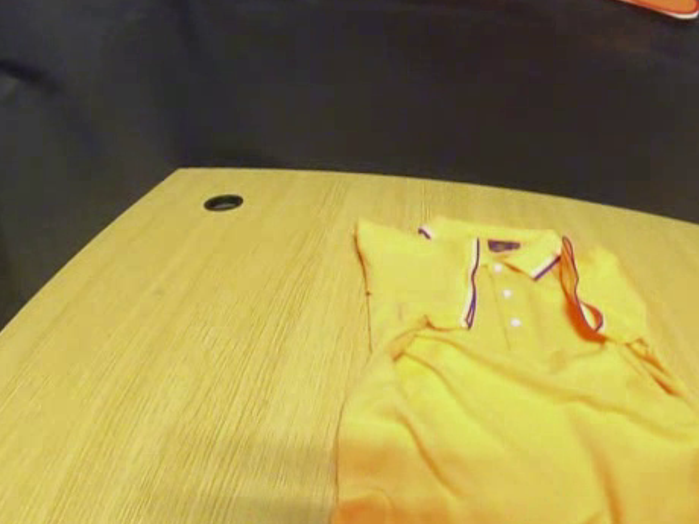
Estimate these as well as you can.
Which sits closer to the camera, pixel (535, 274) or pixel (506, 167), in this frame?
pixel (535, 274)
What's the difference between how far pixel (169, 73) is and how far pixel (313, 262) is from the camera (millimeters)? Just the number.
120
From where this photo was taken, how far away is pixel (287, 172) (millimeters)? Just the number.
792
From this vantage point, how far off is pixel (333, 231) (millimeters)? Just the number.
630
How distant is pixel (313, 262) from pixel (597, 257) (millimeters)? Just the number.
344
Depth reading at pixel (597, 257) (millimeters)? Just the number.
542
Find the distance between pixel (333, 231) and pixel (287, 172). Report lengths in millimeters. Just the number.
220
